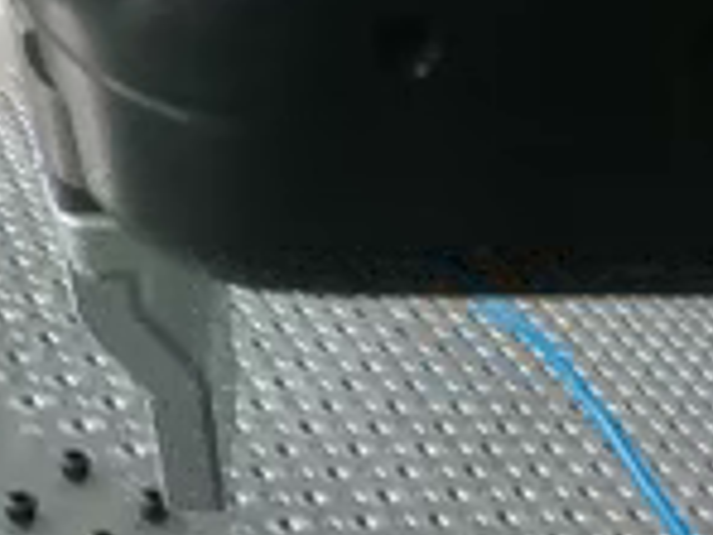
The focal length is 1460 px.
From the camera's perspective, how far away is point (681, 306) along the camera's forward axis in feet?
2.371

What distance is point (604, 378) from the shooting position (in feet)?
2.063

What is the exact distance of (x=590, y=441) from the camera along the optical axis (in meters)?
0.576

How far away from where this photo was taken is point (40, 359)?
527 mm

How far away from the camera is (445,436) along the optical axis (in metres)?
0.552

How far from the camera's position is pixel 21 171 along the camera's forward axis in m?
0.661

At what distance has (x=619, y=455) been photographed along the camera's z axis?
0.572 meters

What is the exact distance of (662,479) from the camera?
563 millimetres

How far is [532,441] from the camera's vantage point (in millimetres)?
564

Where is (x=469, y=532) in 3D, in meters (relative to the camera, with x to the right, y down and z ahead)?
(0.039, 0.091, 0.498)

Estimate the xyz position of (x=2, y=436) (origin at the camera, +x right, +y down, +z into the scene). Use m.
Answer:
(-0.116, 0.055, 0.479)
